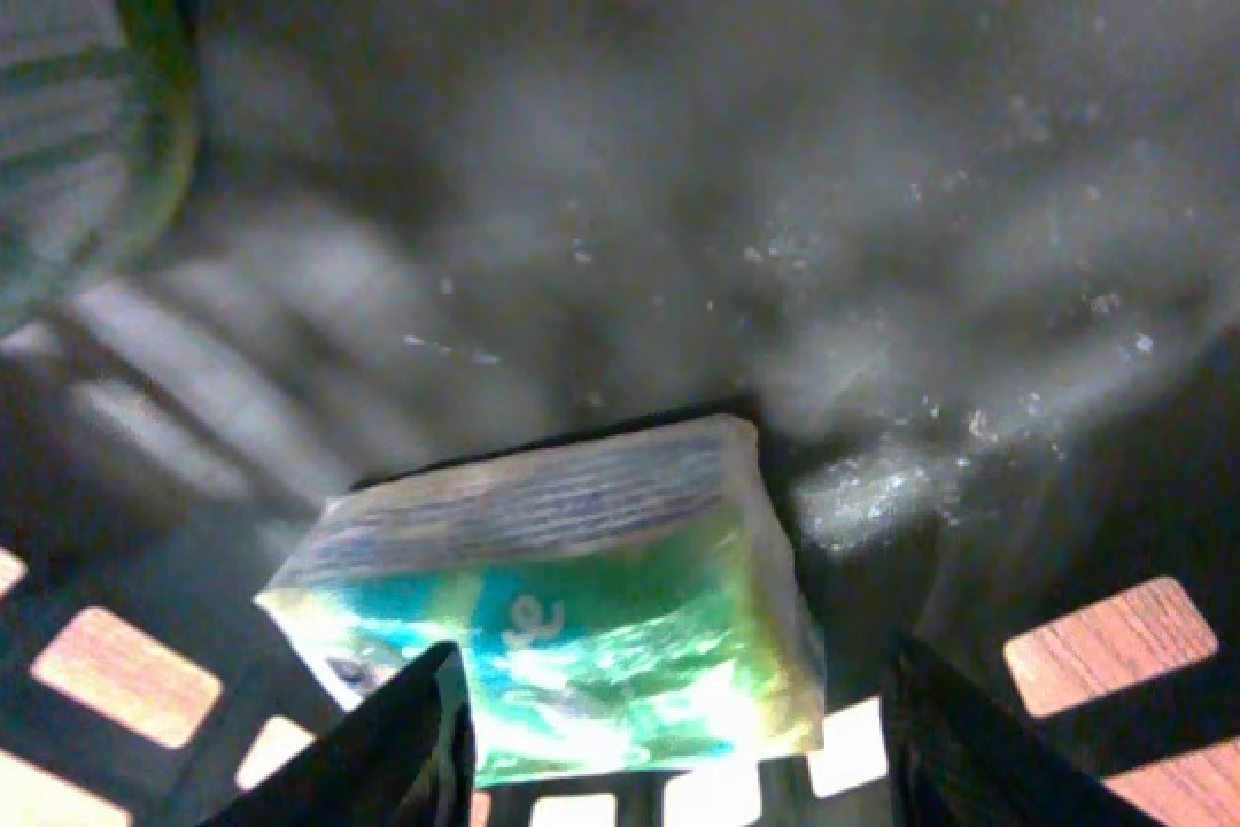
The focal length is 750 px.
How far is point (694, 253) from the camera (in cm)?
9.9
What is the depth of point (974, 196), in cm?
9.3
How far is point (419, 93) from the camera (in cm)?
9.0
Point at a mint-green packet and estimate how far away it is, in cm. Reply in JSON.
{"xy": [582, 559], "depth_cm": 9.6}
